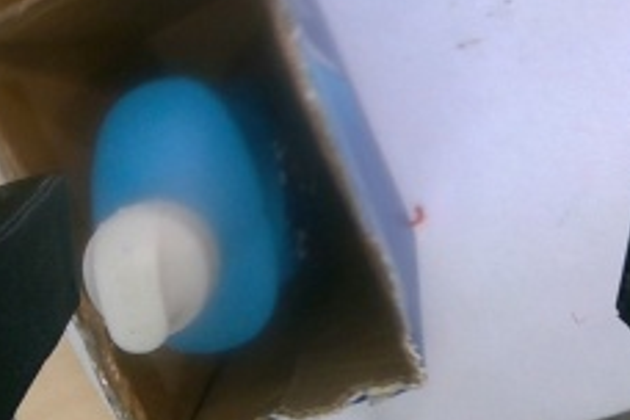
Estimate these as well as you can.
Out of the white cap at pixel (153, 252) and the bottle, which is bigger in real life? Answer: The bottle
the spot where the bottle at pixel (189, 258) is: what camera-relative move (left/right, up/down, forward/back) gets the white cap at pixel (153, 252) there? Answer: Right: 0.007 m, down: 0.002 m, forward: 0.005 m
